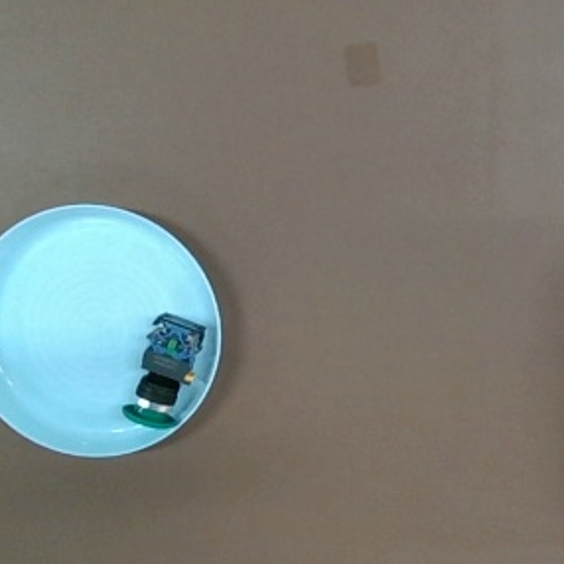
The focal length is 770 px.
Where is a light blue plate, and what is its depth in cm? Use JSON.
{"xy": [68, 290], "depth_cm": 55.9}
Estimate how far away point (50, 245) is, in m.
0.553
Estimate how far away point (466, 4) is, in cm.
54.4
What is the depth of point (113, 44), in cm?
53.9
